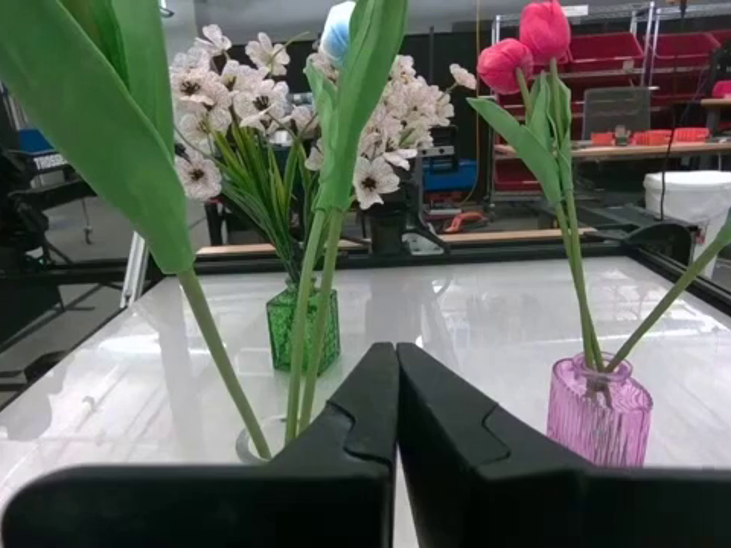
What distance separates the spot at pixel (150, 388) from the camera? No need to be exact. approximately 45 centimetres
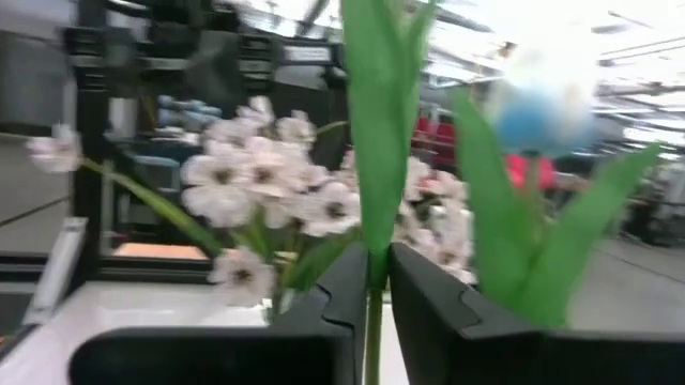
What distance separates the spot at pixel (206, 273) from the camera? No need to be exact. approximately 60 centimetres
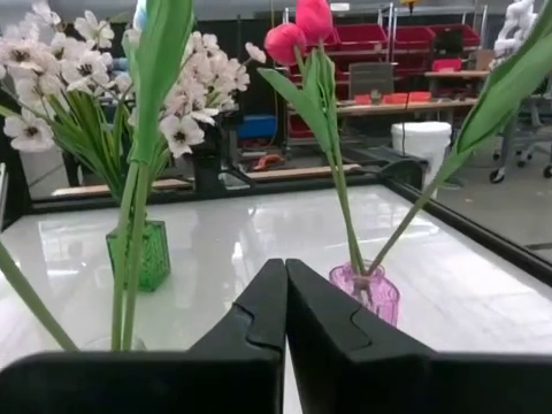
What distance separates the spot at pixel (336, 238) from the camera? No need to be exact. approximately 55 centimetres
